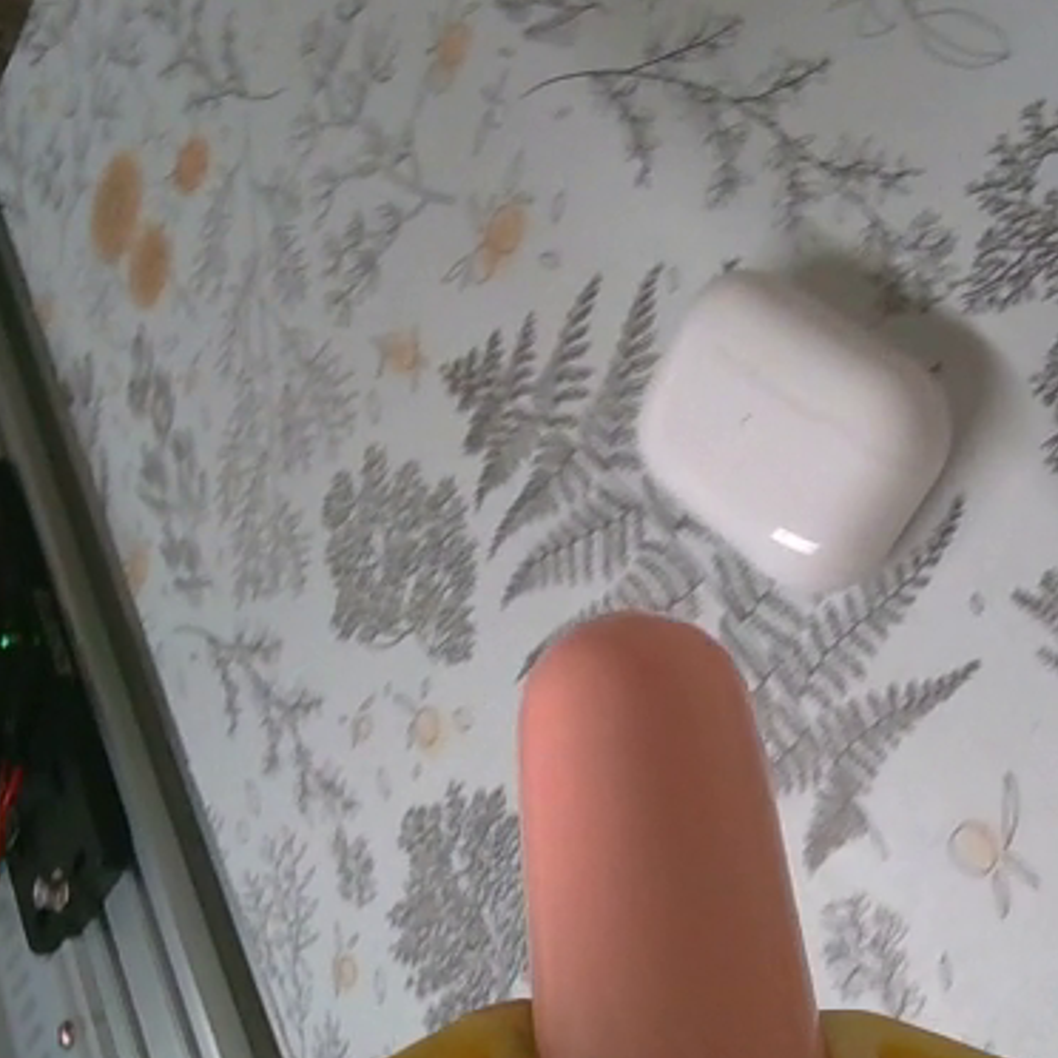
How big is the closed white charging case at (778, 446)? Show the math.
Physical size: about 4.4 cm
Edges: (720, 536), (862, 320)
Apparent size = sqrt((862 - 720)^2 + (536 - 320)^2) = 258 px
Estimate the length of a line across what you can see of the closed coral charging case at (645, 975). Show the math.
Physical size: about 2.0 cm
Edges: (533, 985), (805, 961)
Apparent size = sqrt((805 - 533)^2 + (985 - 961)^2) = 273 px
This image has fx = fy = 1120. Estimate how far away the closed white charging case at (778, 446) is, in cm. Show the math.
Distance from the camera = focal length * physical size / apparent size = 1120 * 4.4 / 258 = 19.1 cm
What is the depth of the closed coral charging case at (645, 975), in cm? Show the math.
Distance from the camera = focal length * physical size / apparent size = 1120 * 2.0 / 273 = 8.2 cm
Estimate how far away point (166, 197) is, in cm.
37.9
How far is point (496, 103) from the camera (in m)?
0.271
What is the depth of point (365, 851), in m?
0.290
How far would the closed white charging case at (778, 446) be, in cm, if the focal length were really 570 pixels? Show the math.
Distance from the camera = focal length * physical size / apparent size = 570 * 4.4 / 258 = 9.7 cm
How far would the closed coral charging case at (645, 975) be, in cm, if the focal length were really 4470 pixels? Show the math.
Distance from the camera = focal length * physical size / apparent size = 4470 * 2.0 / 273 = 32.7 cm
